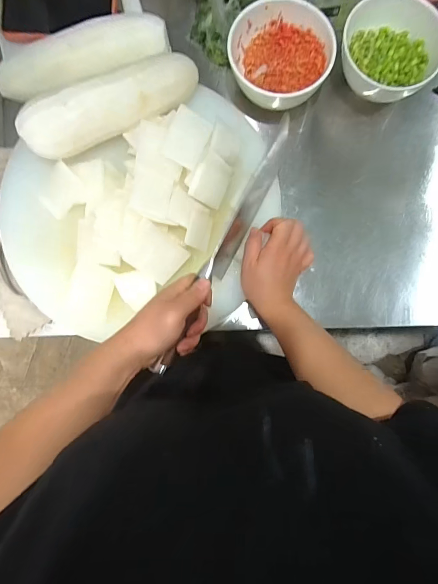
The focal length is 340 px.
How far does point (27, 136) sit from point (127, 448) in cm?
37.8

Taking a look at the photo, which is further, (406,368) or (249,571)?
(406,368)

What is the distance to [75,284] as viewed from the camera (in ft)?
1.48

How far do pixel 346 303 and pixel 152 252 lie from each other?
0.895ft

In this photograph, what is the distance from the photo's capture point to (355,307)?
18.21 inches

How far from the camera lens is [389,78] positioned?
0.46 m

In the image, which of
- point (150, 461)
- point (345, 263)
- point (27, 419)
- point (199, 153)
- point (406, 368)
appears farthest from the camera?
point (406, 368)

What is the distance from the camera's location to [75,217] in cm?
45.2

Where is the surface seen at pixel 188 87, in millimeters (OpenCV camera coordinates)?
(-39, -265, 456)

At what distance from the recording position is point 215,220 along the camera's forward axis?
1.486 feet

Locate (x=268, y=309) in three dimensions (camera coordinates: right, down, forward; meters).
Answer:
(0.059, 0.022, 0.399)

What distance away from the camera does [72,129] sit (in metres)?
0.42

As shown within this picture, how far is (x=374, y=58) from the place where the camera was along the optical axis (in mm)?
468

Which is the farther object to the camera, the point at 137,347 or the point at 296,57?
the point at 296,57

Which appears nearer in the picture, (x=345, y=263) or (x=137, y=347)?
(x=137, y=347)

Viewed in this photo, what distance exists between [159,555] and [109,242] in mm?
345

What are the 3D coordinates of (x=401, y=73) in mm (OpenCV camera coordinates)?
(250, -297, 465)

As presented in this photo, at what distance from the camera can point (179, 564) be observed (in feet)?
1.02

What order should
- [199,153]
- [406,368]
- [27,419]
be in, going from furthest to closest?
[406,368]
[199,153]
[27,419]

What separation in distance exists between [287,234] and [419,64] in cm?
31.6

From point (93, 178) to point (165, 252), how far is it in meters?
0.14

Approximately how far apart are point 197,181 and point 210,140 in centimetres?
5.3

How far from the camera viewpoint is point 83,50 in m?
0.47
